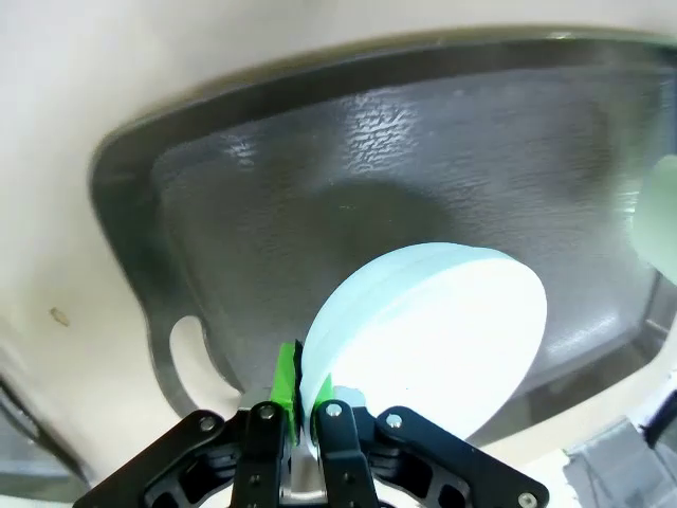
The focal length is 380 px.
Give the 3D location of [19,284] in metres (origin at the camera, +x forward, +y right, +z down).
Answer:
(0.181, -0.197, 0.015)

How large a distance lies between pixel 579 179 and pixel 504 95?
75mm

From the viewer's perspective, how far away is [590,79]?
0.164m

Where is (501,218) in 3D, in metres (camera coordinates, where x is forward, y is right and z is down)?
(0.199, 0.092, -0.023)

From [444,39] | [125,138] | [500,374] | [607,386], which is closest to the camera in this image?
[125,138]

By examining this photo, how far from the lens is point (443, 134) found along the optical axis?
0.173m

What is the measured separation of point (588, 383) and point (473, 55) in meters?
0.292

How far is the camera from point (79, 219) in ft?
0.561

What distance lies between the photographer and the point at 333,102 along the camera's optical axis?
160mm

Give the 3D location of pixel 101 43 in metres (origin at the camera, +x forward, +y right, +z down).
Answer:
(0.132, -0.107, -0.098)

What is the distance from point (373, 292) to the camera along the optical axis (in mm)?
128

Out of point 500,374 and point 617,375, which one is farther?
point 617,375

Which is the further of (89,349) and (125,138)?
(89,349)

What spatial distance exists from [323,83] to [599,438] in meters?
3.692

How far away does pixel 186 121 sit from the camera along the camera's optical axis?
14.5 cm

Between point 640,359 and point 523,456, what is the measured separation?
17.5 cm

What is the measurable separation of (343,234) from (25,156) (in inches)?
6.92

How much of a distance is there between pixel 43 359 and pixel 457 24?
32.6cm

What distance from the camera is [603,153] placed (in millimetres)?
187

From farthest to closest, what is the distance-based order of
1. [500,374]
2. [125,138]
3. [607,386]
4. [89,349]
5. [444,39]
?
[607,386]
[89,349]
[500,374]
[444,39]
[125,138]

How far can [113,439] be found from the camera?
0.258 m

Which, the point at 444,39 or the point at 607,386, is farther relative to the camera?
the point at 607,386

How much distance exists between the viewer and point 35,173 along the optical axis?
15.4cm
